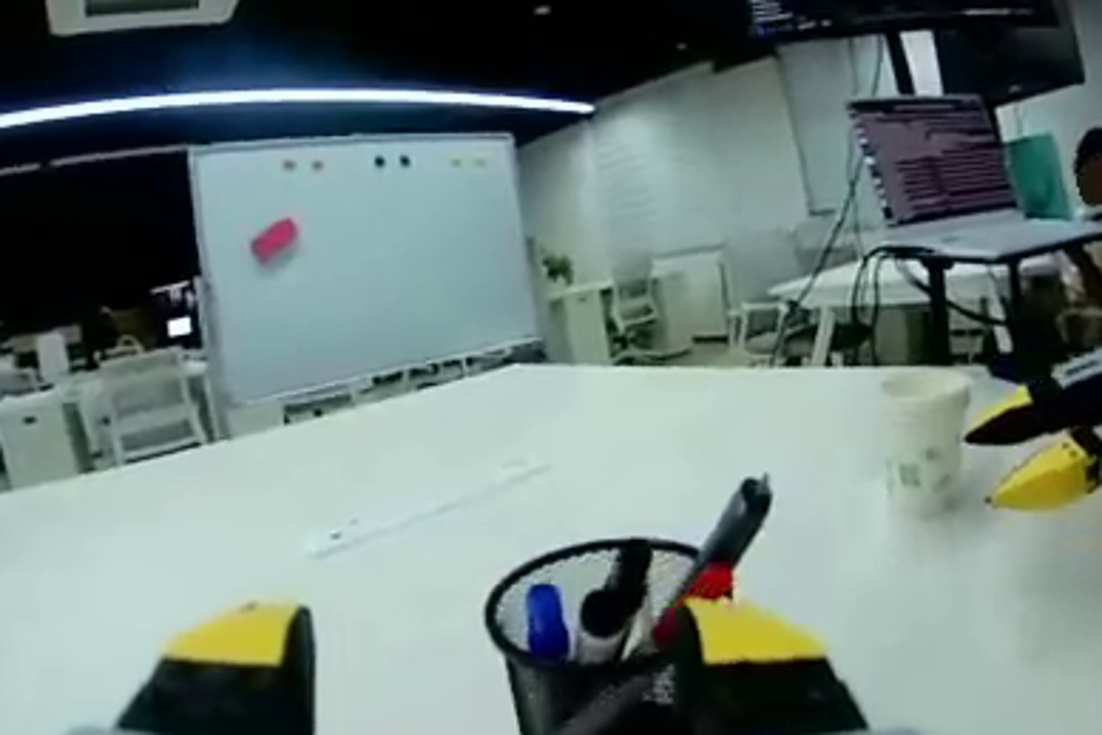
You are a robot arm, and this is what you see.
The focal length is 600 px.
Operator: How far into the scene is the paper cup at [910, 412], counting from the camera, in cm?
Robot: 32.6
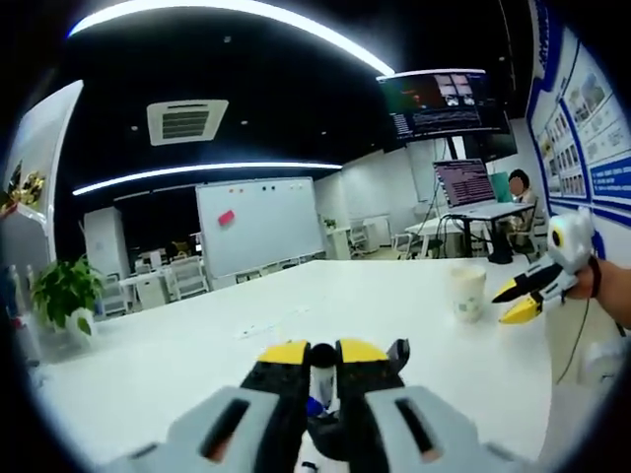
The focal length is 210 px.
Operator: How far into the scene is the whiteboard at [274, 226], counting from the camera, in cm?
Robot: 140.9
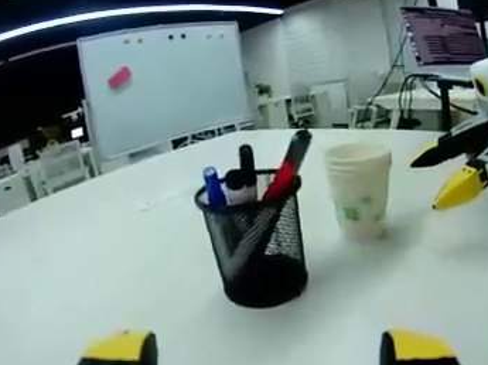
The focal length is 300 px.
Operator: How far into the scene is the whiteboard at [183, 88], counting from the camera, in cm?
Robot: 139.7
